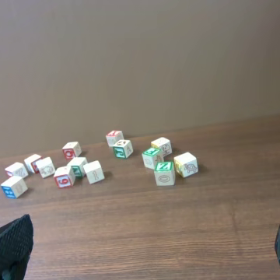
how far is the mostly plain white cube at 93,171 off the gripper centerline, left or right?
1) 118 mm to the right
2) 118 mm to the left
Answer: 2
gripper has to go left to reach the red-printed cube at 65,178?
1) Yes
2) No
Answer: 1
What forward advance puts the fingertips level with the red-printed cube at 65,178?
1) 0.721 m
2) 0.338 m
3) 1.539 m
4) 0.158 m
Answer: 2
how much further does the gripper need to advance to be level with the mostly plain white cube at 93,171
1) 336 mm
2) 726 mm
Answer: 1
